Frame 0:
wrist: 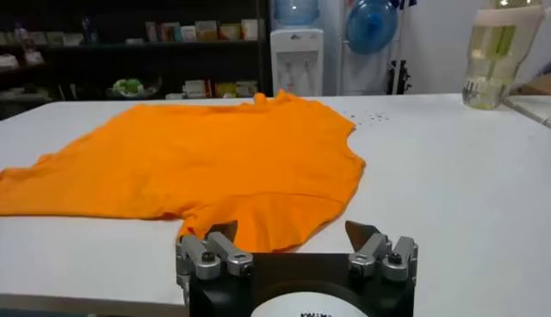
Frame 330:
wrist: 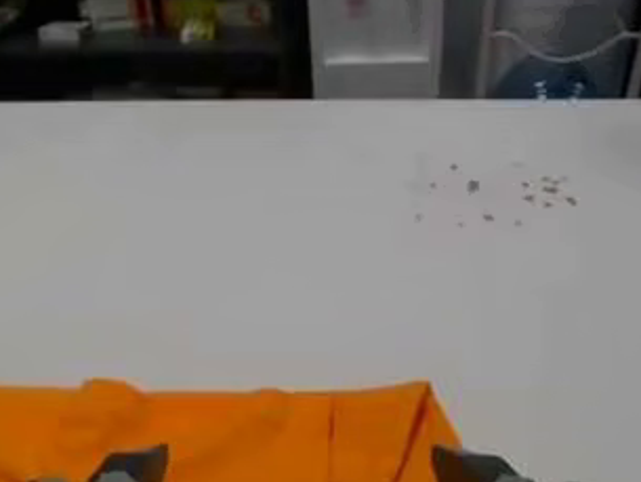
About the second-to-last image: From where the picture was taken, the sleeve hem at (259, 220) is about 12.7 inches away.
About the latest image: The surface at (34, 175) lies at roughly 23.4 inches from the camera.
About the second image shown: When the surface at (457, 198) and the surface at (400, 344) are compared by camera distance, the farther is the surface at (457, 198).
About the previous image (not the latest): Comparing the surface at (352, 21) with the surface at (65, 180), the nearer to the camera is the surface at (65, 180).
